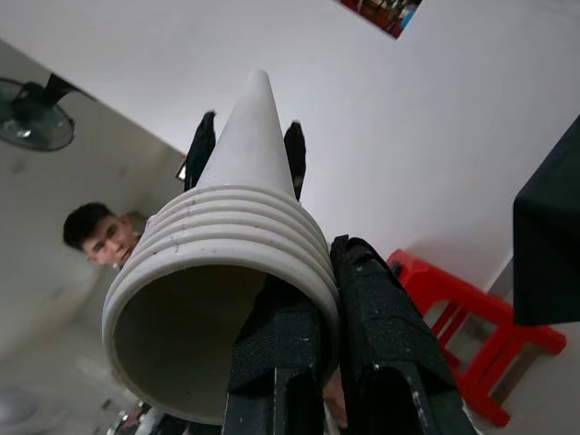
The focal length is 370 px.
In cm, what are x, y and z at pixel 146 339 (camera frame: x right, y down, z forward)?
(-3.0, 2.6, 7.8)

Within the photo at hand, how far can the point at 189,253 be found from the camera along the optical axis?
0.207 feet

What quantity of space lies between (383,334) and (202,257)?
32 millimetres

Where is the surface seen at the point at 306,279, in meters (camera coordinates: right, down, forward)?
(0.003, 0.011, 0.067)

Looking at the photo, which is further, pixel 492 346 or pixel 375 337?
pixel 492 346

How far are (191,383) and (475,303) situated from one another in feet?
3.13

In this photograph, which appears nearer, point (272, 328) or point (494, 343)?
point (272, 328)

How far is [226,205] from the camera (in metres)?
0.07

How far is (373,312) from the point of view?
63 millimetres

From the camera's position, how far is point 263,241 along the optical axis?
0.223 ft

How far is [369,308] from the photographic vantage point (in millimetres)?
64

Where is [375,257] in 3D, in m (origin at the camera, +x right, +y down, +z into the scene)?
(0.019, 0.009, 0.082)

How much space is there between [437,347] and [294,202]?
1.65 inches

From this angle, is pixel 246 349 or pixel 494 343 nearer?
pixel 246 349

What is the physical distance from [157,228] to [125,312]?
18mm

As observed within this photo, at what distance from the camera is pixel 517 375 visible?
896mm

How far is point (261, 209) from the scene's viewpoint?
0.07m

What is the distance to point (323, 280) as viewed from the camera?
7.1 centimetres

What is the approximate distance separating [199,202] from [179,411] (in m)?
0.04

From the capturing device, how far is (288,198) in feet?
0.28

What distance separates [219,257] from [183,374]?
3.6 centimetres
